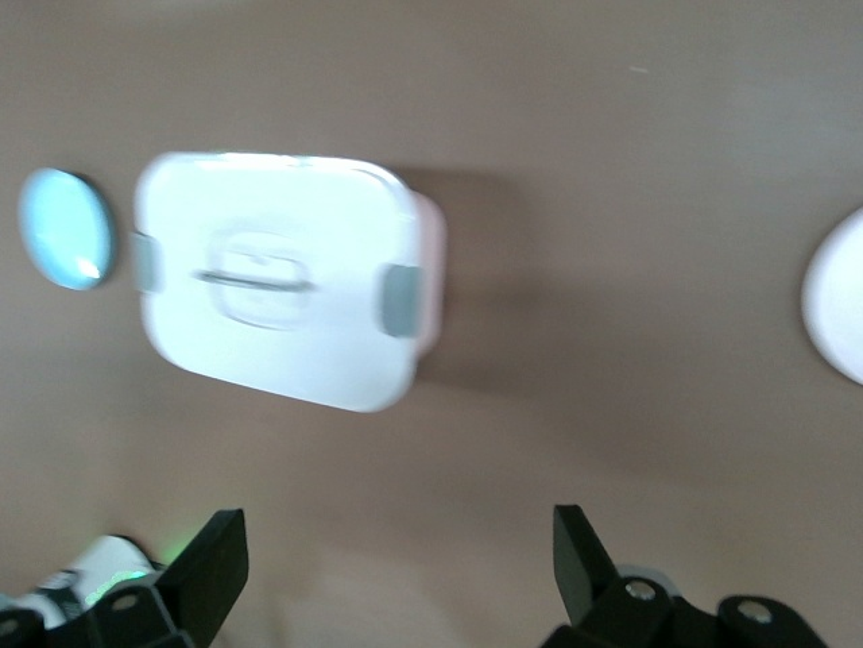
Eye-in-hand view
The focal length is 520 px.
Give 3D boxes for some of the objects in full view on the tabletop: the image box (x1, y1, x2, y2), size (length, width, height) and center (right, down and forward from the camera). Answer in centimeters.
1. white plastic food container: [135, 153, 444, 412], [33.5, 23.6, 15.8], [-14.0, -5.9, 58.9] cm

